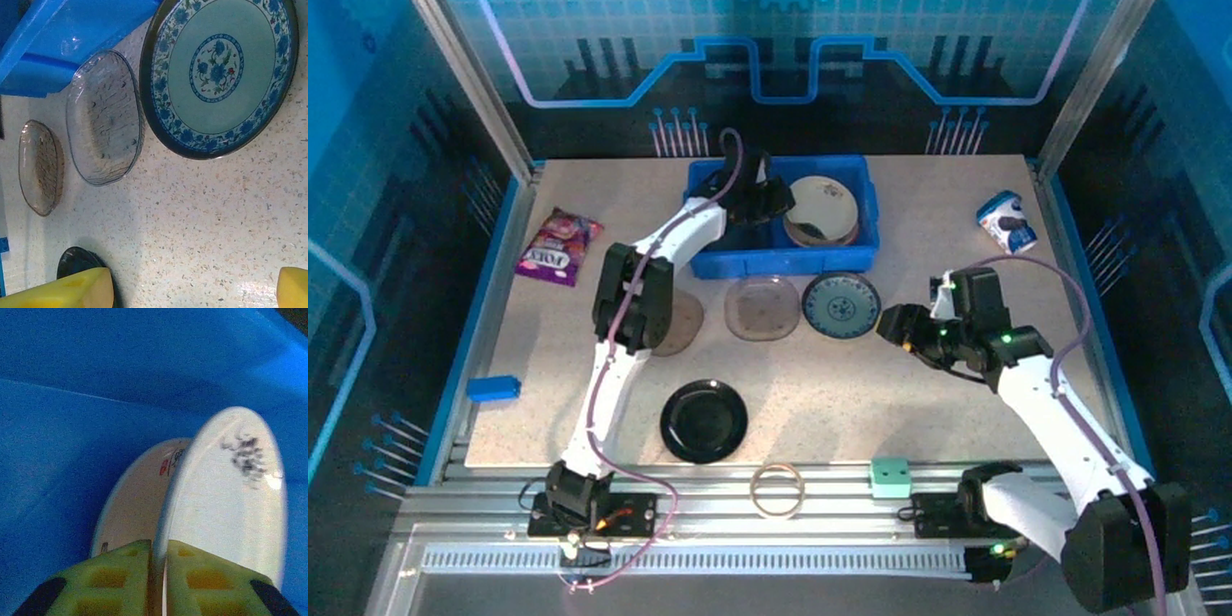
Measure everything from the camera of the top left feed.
(1) Suppose you drive the end effector forward by 0.3 metres. Would you still come up short of the blue patterned round plate at pixel x=218, y=69? Return a boolean.
Solution: False
(2) In which direction and by how much should the end effector translate sideways to align with the blue patterned round plate at pixel x=218, y=69, in m? A rough figure will do. Number only. Positive means right.
Solution: 0.02
(3) Based on the wrist camera, what up or down move of the end effector aligns it with the blue patterned round plate at pixel x=218, y=69, in m? A rough figure will do. Number only. Count down as positive.
Solution: -0.05
